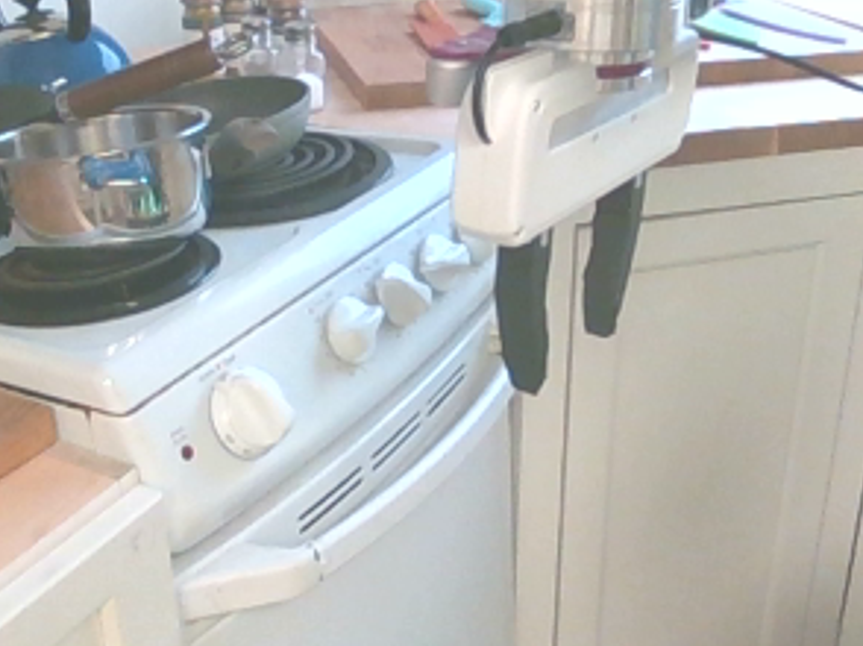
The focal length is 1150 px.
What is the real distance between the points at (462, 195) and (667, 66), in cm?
17.1
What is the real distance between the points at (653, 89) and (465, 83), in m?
0.14
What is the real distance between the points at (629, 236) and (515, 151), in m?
0.17
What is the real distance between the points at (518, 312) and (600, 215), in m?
0.10
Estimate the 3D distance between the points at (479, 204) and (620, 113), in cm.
11.0
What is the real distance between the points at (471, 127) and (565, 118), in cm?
5.3
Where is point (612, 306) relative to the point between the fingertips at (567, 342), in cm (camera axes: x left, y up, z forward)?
-3.0, 1.9, 2.2
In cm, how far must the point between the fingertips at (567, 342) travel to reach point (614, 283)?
4.7
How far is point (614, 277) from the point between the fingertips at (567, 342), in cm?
4.8
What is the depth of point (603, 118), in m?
0.57
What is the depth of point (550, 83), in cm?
51.7
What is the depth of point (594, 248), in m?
0.66
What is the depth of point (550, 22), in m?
0.53
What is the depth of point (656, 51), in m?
0.59
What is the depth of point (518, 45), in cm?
52.0
